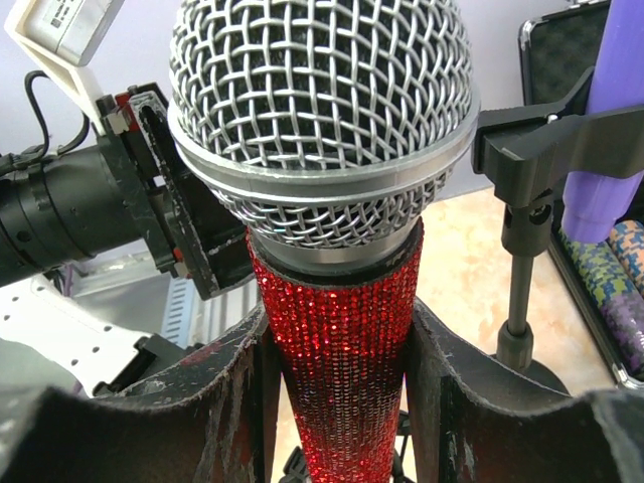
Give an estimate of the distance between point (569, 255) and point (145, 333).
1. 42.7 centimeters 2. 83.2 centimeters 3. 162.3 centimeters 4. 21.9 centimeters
1.
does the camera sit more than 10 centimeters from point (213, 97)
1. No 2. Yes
1.
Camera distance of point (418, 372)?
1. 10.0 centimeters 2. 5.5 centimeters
1.
